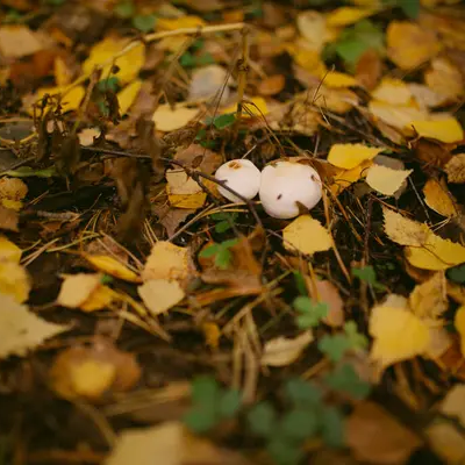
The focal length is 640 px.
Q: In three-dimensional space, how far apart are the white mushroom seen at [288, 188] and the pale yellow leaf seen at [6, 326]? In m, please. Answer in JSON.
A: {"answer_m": 0.162}
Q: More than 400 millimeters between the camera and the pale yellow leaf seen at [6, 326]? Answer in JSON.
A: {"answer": false}
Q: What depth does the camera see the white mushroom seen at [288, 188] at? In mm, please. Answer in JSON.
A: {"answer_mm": 348}
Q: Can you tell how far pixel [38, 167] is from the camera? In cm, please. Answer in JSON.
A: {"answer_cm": 38.9}
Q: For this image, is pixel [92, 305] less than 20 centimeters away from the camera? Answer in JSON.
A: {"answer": false}
